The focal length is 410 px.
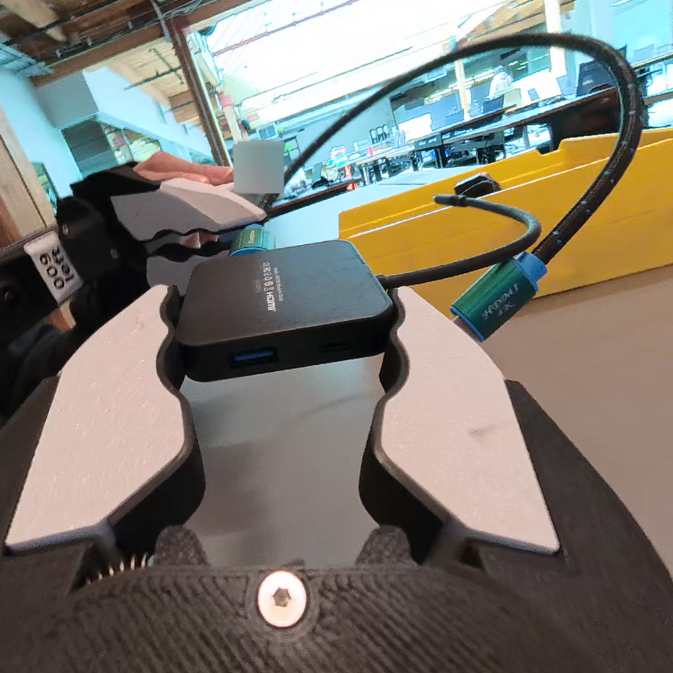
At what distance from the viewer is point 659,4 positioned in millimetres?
5098

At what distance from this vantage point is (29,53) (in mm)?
3868

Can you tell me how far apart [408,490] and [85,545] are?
5.0 centimetres

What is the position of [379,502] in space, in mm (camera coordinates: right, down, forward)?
(7, 30, 78)

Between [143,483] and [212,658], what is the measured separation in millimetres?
29

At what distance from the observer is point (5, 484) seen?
0.202ft

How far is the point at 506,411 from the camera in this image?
8.8 centimetres

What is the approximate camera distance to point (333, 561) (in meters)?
0.192

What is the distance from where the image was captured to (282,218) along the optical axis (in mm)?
1701

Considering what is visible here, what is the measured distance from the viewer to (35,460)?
0.066 meters

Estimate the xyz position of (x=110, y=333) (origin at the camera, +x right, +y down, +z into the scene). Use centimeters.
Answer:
(-5.7, -0.1, 9.6)

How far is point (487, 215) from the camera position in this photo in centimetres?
34.1

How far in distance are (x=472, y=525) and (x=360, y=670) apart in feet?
0.090

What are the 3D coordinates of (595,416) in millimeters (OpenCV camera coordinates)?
(132, 40, 237)

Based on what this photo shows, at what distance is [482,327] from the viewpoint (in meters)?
0.145
